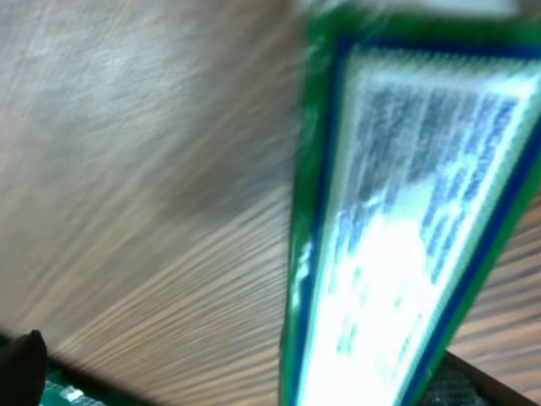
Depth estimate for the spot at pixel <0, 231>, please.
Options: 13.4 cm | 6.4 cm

13.4 cm

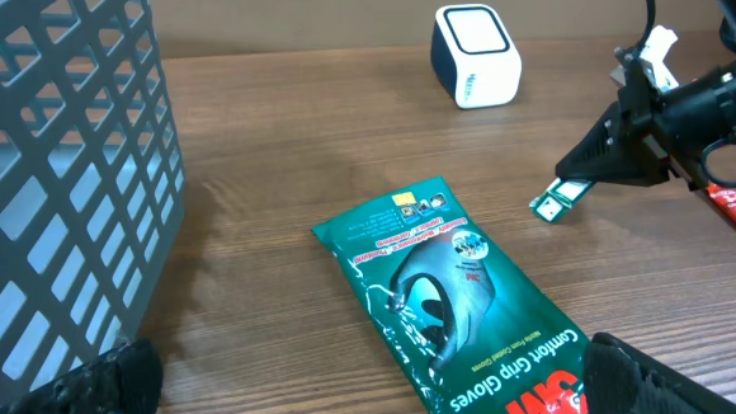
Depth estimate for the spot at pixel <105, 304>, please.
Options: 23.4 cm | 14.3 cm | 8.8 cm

23.4 cm

